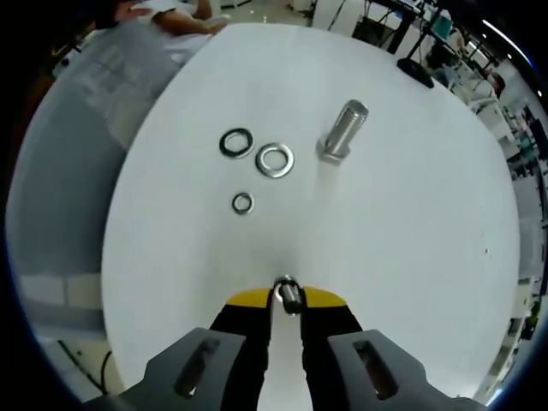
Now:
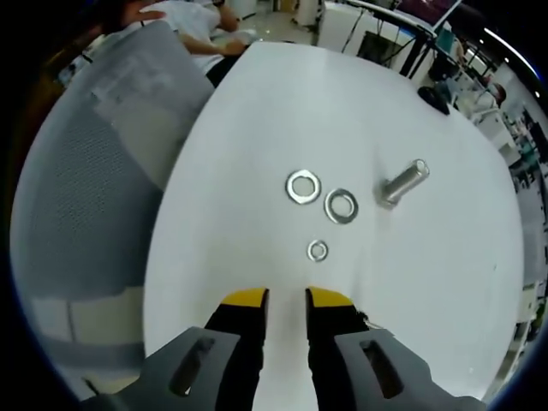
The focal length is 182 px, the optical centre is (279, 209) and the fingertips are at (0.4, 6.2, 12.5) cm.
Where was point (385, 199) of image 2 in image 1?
[329, 153]
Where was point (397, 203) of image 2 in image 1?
[344, 157]
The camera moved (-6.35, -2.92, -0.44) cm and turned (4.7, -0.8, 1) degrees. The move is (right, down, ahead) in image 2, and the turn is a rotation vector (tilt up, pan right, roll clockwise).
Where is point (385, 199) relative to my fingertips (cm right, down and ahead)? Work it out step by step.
In image 1: (329, 153)
Lens distortion: too large to triangulate
Depth by eye ≈ 16.5 cm
Right of the camera ≈ 10.9 cm
Down from the camera ≈ -1.0 cm
Offset = (right, down, depth) − fingertips = (10.9, -1.0, 16.5) − (0.4, 6.2, 12.5) = (10.5, -7.2, 4.0) cm
Would the fingertips close on that exact spot? no
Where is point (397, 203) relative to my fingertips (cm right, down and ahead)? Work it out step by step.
In image 1: (344, 157)
Lens distortion: too large to triangulate
Depth by eye ≈ 16.4 cm
Right of the camera ≈ 12.5 cm
Down from the camera ≈ -0.7 cm
Offset = (right, down, depth) − fingertips = (12.5, -0.7, 16.4) − (0.4, 6.2, 12.5) = (12.1, -6.9, 3.9) cm
Would the fingertips close on that exact spot? no
